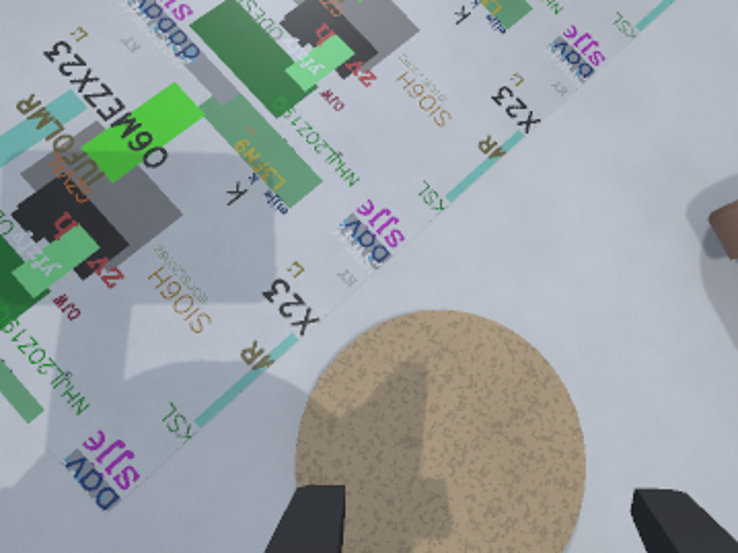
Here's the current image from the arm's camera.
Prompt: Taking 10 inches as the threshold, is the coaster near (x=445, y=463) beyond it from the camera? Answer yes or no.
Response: No.

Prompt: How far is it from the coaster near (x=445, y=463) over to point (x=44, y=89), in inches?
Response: 7.1 inches.

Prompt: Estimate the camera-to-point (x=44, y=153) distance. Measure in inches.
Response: 8.0 inches.

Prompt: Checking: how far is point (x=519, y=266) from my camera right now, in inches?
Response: 8.5 inches.

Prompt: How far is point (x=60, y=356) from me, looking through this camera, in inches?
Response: 7.6 inches.

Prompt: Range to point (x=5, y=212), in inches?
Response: 7.8 inches.

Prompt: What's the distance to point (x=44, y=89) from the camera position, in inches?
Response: 8.2 inches.

